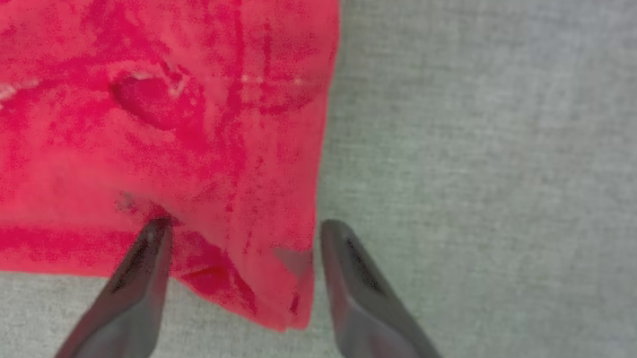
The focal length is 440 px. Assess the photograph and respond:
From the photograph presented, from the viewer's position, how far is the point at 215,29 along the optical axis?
0.09 m

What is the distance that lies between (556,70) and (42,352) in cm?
16.2

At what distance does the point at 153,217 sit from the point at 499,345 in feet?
0.34

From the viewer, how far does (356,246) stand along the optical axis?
0.332ft

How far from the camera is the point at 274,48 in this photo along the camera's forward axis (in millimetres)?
96

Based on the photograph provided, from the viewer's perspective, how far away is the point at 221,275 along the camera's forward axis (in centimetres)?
11.7

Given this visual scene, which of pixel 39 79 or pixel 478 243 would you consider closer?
pixel 39 79

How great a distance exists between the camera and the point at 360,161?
11.6cm

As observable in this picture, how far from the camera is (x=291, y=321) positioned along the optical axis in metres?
0.12

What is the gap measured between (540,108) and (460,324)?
0.199 ft

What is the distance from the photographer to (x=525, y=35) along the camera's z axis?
11.5 cm

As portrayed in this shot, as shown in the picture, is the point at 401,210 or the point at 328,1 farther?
the point at 401,210

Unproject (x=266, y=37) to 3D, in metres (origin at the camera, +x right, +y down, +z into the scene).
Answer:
(-0.011, -0.030, 0.095)

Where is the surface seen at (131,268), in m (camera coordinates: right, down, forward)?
(-0.040, 0.019, 0.089)

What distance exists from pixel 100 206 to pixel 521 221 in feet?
0.36

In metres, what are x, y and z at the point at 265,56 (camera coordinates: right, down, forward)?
(-0.012, -0.027, 0.097)

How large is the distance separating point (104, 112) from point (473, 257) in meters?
0.10

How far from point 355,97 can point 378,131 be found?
0.034 ft

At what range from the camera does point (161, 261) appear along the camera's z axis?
9.3 centimetres

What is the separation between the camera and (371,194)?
0.388 ft
